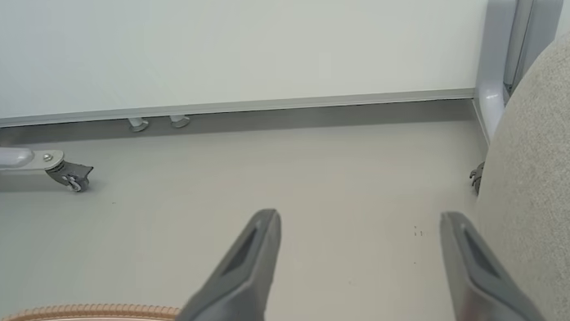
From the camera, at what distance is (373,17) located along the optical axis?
607 millimetres

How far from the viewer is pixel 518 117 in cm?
29.8

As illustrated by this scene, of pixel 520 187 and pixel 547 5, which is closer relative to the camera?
pixel 520 187

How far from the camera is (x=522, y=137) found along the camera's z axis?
0.924 feet

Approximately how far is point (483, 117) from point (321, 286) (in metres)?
0.359

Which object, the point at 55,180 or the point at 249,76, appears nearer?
the point at 249,76

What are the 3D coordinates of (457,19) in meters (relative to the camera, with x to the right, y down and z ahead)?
(0.259, -0.213, 0.586)

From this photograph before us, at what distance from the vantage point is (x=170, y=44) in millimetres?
695

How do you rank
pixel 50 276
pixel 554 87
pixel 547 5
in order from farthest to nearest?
pixel 50 276 → pixel 547 5 → pixel 554 87

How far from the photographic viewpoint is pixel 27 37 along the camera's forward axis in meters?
0.725

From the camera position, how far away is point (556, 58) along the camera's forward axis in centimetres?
27.8

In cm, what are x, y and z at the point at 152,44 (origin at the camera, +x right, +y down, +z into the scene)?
(-21.2, -18.7, 70.0)

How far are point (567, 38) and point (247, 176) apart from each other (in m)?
0.525

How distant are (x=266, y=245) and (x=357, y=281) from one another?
17.75 inches

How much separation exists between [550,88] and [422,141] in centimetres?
42.2

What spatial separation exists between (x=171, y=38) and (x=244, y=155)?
227mm

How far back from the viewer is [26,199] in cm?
79.2

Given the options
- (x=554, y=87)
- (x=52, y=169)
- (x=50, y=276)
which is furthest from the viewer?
(x=52, y=169)

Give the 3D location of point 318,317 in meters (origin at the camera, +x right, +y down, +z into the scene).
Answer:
(0.041, 0.197, 0.490)

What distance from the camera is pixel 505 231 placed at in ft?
0.959

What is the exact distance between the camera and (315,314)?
0.494m

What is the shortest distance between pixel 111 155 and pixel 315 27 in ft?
1.572

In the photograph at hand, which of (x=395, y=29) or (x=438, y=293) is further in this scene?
(x=395, y=29)
